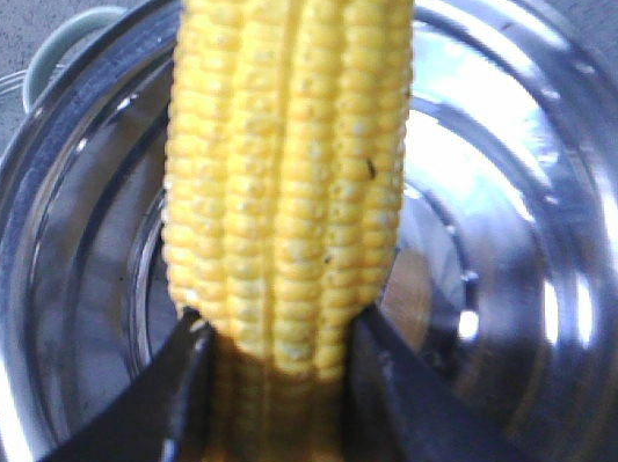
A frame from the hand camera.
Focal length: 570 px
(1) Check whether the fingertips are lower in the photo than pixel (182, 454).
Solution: no
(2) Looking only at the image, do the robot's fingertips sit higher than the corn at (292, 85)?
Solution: no
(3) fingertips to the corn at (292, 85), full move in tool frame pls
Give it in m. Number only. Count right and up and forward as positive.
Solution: 0.003, 0.054, -0.007
